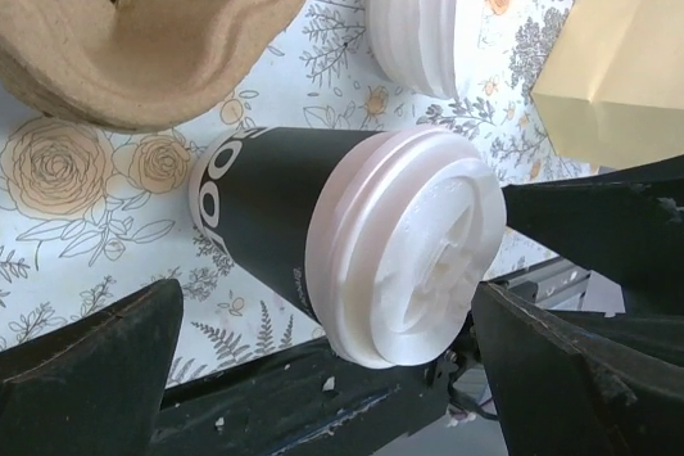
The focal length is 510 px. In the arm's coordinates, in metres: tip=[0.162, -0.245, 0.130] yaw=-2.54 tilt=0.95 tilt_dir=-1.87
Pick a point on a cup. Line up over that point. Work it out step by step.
Cup: pixel (372, 229)
Spot straight below the gripper: (326, 294)
Gap right in the image ≈ 0.014 m
Gap up in the image ≈ 0.018 m
Image right, in the arm's axes = (cos(yaw), sin(yaw)) = (cos(-2.54), sin(-2.54)) = (-0.824, -0.566)
Image up, in the arm's axes = (-sin(yaw), cos(yaw)) = (0.566, -0.824)
Move = gap right · image right + gap up · image up = 0.014 · (-0.824, -0.566) + 0.018 · (0.566, -0.824) = (-0.001, -0.023) m
Goal = tip + move = (0.162, -0.245) + (-0.001, -0.023) = (0.161, -0.268) m
Length of the move = √((-0.001)² + (-0.023)²) = 0.023 m
Lined up before the move (within 0.02 m)? 0.023 ≥ 0.02, so no
